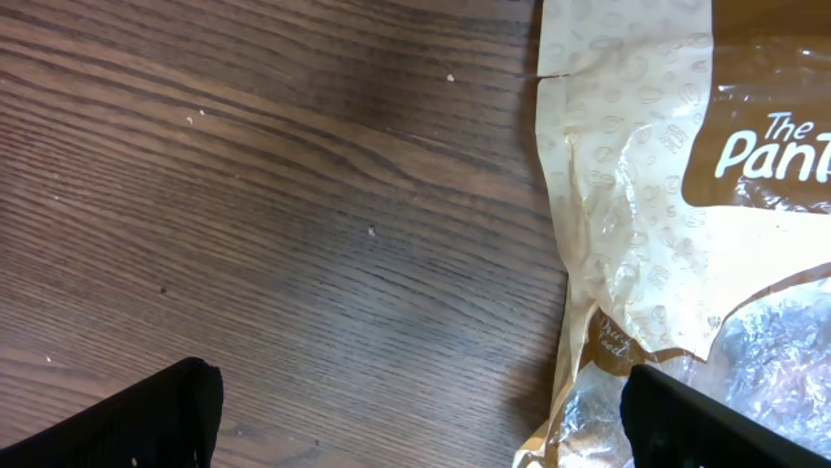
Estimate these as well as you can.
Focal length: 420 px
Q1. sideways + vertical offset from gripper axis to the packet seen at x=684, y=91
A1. Move 7.2 cm to the right and 5.8 cm up.

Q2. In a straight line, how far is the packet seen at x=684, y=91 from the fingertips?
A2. Estimated at 10.3 cm.

